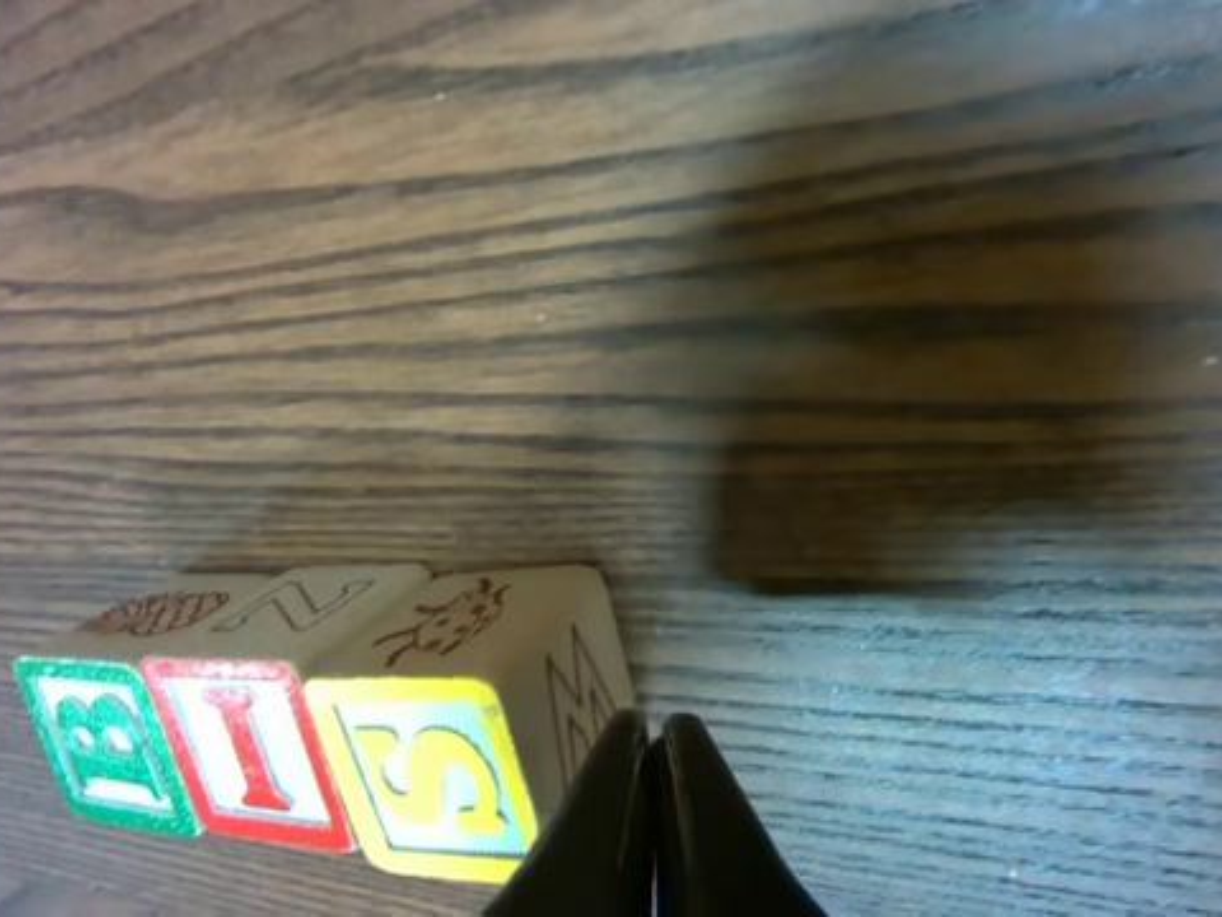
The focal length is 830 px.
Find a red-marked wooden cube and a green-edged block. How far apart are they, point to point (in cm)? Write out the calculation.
Red-marked wooden cube: at (225, 683), depth ≈ 10.8 cm
Green-edged block: at (87, 701), depth ≈ 12.0 cm
Offset across the image ≈ 2.8 cm
Depth offset = 12.0 - 10.8 = 1.2 cm
Straight-line distance = √(offset across the image² + depth offset²) = √(2.8² + 1.2²) = 3.0 cm
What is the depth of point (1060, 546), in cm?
9.7
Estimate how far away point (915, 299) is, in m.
0.094
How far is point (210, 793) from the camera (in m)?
0.116
